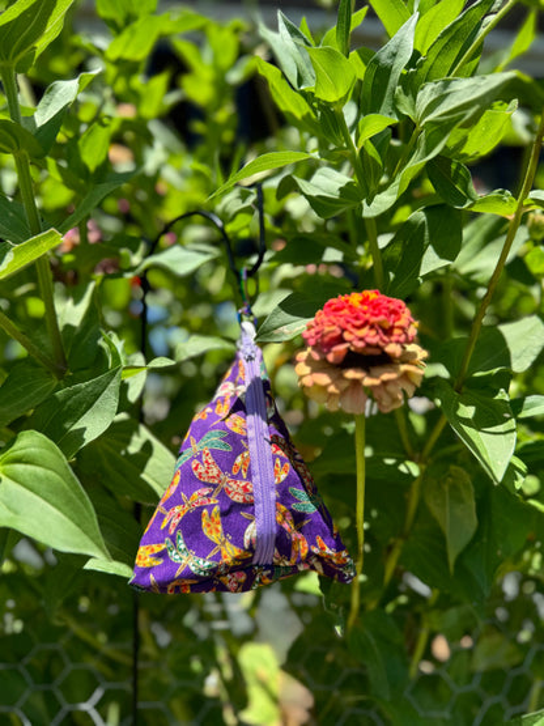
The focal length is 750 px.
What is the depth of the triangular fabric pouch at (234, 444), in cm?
41.6
